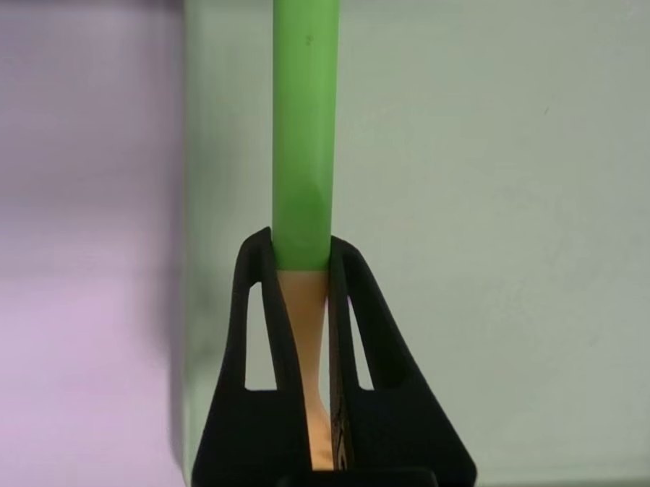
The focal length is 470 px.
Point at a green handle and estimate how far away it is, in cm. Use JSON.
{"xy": [306, 33], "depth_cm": 9.8}
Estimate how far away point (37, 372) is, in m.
0.205
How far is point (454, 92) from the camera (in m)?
0.196
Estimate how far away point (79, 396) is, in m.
0.210
